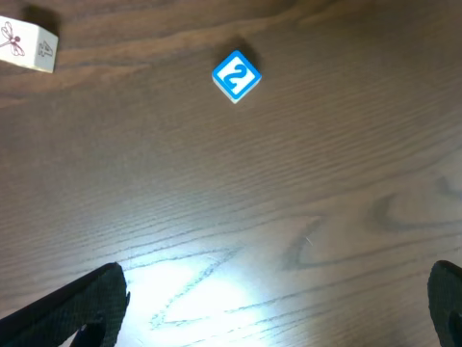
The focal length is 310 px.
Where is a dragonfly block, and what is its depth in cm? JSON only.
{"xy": [23, 43], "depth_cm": 23.0}
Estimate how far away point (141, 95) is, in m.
0.272
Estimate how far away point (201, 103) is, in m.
0.279
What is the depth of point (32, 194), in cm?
26.8
